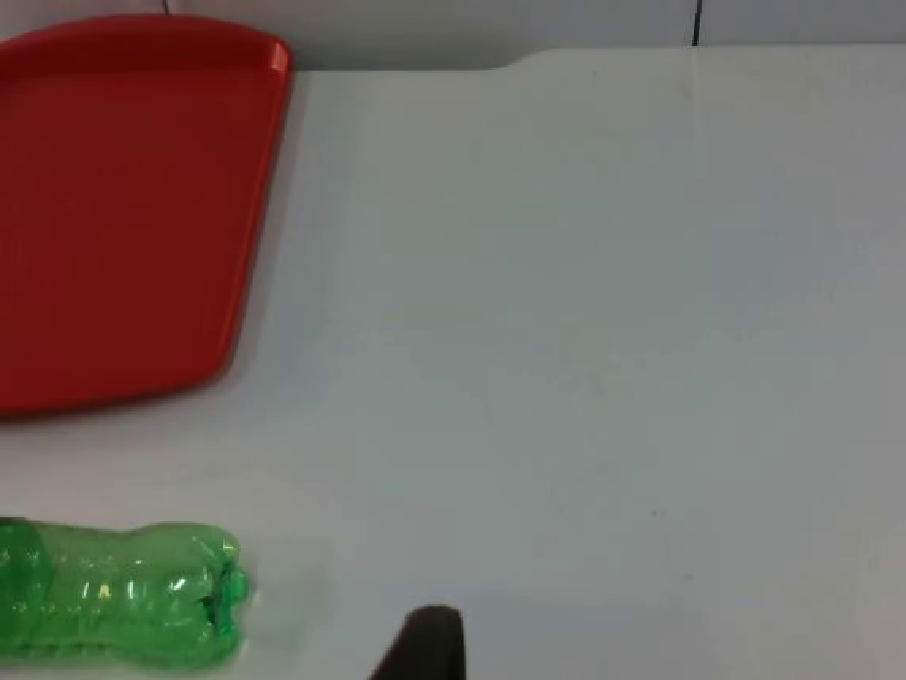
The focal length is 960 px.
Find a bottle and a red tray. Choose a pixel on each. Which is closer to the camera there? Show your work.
Bottle: pixel (149, 595), depth ≈ 39.7 cm
Red tray: pixel (143, 119), depth ≈ 68.9 cm
Comparison: 39.7 < 68.9
Answer: bottle
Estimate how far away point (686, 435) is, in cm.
48.8
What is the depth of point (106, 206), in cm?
62.7
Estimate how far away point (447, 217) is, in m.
0.608
